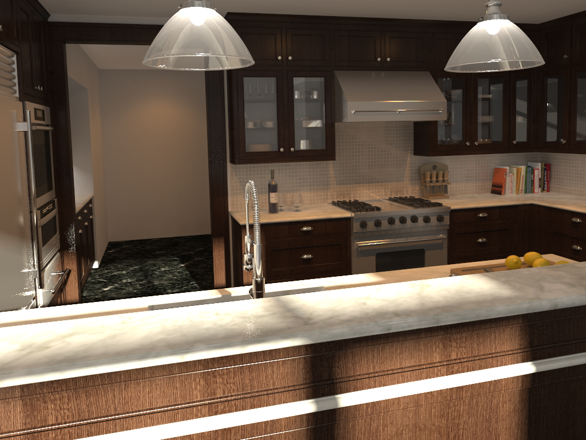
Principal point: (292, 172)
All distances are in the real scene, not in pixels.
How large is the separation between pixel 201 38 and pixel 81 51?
4884mm

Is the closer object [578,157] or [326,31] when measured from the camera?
[326,31]

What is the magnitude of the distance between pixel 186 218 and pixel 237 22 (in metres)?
4.45

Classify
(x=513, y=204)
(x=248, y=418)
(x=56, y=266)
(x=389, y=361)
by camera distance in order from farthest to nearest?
1. (x=513, y=204)
2. (x=56, y=266)
3. (x=389, y=361)
4. (x=248, y=418)

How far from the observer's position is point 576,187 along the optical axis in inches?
196

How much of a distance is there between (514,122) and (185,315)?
4.40 metres

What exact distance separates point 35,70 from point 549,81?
4.47 meters

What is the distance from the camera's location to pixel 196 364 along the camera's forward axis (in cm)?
124

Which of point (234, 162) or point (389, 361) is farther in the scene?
point (234, 162)

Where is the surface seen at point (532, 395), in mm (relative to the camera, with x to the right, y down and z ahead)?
(723, 672, 1525)

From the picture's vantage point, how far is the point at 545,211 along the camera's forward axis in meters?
4.57

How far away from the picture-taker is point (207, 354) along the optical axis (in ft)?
4.01

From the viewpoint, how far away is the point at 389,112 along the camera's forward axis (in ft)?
14.0

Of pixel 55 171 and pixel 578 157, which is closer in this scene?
pixel 55 171

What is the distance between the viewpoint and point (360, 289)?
5.38 feet

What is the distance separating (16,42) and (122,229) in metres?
5.04

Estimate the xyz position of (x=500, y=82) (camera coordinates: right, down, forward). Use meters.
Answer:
(2.01, -0.87, 4.90)

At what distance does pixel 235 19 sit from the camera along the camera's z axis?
13.7 ft

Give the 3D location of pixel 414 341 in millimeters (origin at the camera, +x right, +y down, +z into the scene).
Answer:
(336, 470, 1404)

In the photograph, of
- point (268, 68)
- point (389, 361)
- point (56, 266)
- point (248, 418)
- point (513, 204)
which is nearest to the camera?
point (248, 418)

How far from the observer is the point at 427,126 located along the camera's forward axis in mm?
4742

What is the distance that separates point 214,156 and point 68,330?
10.5 ft

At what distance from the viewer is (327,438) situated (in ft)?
4.44
